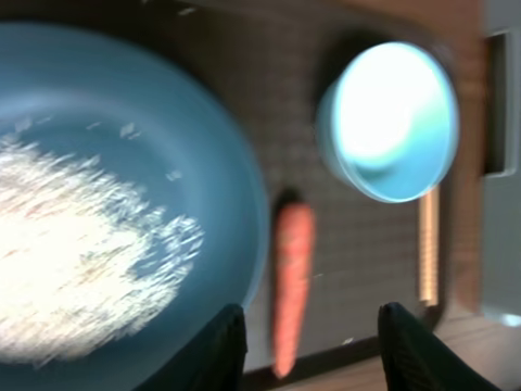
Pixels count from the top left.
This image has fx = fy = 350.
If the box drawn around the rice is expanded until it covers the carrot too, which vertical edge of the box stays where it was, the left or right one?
left
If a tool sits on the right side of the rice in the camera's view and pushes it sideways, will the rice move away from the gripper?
yes
